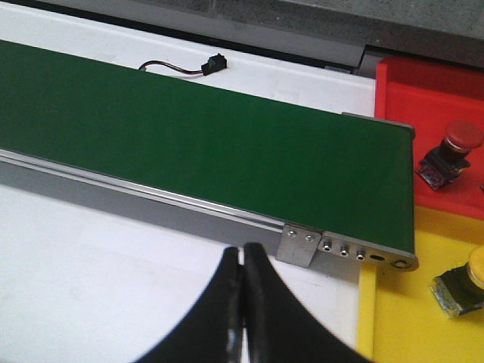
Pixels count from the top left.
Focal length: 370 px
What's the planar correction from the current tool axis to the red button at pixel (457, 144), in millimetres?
219 mm to the right and 34 mm down
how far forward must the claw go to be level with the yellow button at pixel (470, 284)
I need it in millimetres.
about 154 mm
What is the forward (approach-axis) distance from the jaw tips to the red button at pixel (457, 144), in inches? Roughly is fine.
about 10 in
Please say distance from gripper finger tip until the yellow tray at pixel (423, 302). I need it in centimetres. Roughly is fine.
about 30 cm
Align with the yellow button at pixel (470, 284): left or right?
right
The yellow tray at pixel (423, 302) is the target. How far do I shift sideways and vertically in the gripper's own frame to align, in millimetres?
171 mm to the right and 166 mm down
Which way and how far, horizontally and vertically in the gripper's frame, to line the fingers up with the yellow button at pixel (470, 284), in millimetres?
187 mm to the right and 123 mm down
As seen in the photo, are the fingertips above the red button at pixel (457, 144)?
no
